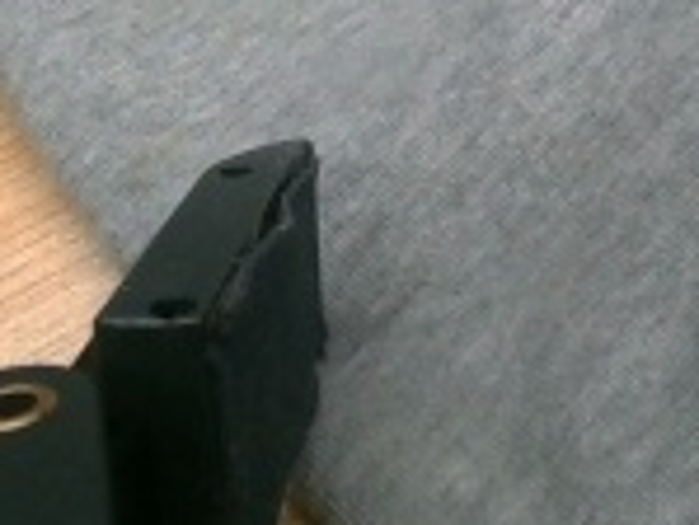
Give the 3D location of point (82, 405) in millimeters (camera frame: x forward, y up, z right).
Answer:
(68, -9, -17)

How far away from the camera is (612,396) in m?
0.087

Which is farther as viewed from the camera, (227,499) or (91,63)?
(91,63)

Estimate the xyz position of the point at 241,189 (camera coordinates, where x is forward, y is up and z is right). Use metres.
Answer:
(0.086, 0.006, -0.009)

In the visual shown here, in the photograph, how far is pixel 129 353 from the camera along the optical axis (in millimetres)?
69

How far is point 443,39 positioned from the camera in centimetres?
10.5

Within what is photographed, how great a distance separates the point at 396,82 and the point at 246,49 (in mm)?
18

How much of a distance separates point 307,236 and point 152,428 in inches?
0.96

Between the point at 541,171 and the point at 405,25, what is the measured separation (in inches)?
0.95

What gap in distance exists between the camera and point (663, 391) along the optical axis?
0.087m

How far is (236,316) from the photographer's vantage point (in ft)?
0.232

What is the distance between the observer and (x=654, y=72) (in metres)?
0.098

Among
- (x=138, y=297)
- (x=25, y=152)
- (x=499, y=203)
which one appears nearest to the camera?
(x=138, y=297)

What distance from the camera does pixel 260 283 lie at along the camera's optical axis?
7.6 cm

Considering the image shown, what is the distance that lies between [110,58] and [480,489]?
60mm

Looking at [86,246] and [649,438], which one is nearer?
[649,438]

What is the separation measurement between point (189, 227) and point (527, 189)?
0.033 metres

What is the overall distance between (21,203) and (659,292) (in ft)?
0.237

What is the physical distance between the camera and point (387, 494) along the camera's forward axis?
0.291 feet

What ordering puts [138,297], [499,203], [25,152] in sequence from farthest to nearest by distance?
[25,152] → [499,203] → [138,297]

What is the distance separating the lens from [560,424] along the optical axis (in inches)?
3.44

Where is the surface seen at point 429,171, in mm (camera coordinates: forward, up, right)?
(99, 9, 8)

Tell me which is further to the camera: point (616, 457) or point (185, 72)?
point (185, 72)
